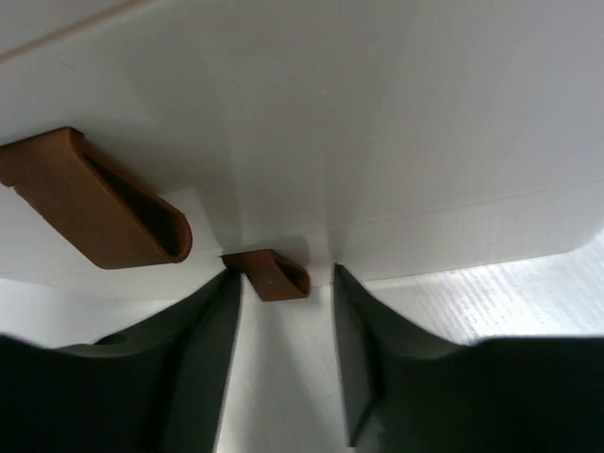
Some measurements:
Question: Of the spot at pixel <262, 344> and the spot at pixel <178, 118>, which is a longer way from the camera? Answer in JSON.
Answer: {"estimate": "spot at pixel <262, 344>"}

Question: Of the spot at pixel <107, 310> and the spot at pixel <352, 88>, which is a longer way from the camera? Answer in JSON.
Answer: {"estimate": "spot at pixel <107, 310>"}

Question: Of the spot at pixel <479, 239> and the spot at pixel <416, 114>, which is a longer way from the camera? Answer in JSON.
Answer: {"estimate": "spot at pixel <479, 239>"}

